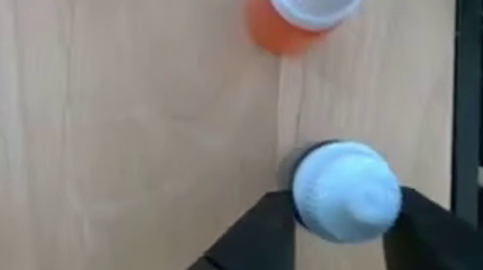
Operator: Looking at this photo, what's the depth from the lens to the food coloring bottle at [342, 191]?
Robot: 9.0 cm
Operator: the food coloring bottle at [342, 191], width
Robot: 1.9 cm
